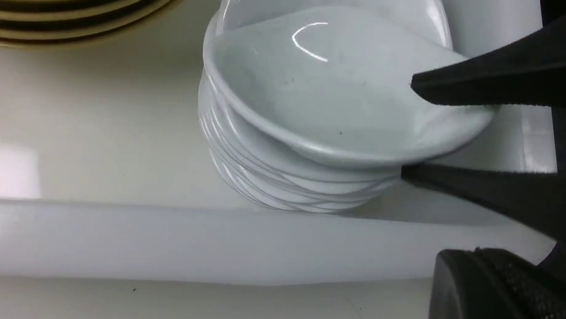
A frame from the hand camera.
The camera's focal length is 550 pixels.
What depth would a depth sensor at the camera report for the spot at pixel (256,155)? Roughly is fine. The spot at pixel (256,155) lies at roughly 26 cm from the camera.
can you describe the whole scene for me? black gripper fingers reach in from the right and hold the edge of a shiny white dish, which is tilted over a stack of white plates. the stack sits on a pale surface beside a long white bar or edge. part of a stack of brownish, round-edged items shows in the top left corner.
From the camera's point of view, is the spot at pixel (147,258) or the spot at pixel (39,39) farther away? Of the two, the spot at pixel (39,39) and the spot at pixel (147,258), the farther is the spot at pixel (39,39).
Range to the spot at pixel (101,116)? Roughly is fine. The picture puts the spot at pixel (101,116) at a depth of 38 cm.
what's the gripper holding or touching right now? the rim of a white dish
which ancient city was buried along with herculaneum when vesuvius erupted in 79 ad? pompeii
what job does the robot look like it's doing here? it seems to be putting a dish onto a stack or lifting one off it.
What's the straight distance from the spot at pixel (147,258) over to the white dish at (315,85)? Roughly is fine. A straight line from the spot at pixel (147,258) to the white dish at (315,85) would be 11 cm long.
